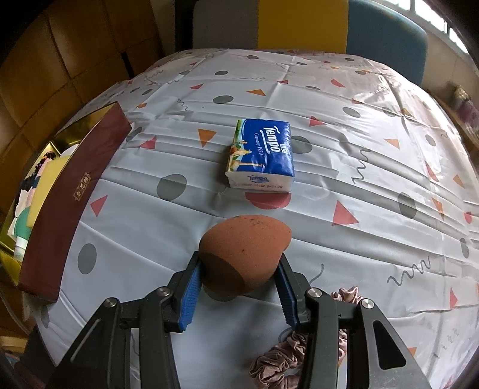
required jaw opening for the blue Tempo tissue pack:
51 millimeters
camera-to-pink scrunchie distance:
75 millimeters
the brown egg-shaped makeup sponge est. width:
50 millimeters
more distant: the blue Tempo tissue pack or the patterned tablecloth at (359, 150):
The patterned tablecloth
